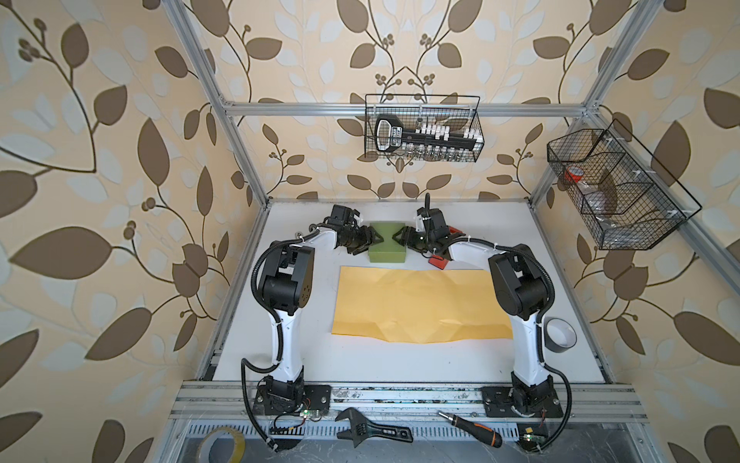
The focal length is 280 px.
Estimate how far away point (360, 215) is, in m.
1.00
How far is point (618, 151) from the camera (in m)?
0.78
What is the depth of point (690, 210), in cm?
62.8
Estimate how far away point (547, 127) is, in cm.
99.9
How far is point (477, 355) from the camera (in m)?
0.85
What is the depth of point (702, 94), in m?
0.61
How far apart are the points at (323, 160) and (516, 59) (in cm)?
71.3
